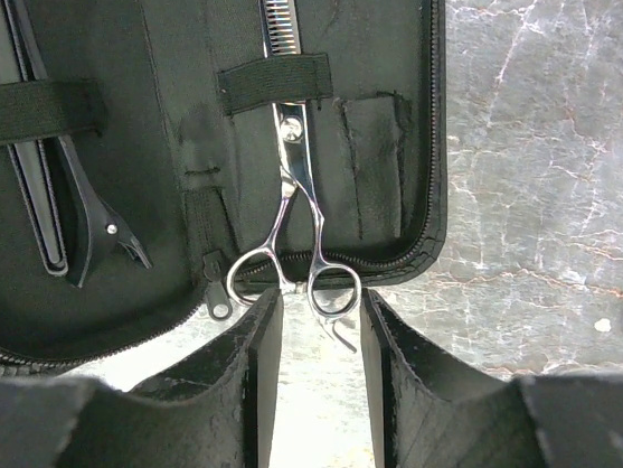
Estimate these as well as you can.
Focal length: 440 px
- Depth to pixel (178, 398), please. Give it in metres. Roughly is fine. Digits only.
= 0.06
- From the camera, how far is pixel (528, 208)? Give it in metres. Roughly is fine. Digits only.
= 0.18
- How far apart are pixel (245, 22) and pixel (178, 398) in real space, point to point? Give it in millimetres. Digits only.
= 145
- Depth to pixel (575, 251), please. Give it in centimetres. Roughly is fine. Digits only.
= 18
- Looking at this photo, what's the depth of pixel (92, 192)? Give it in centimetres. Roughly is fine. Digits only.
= 14
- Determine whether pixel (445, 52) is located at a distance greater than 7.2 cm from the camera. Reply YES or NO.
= YES
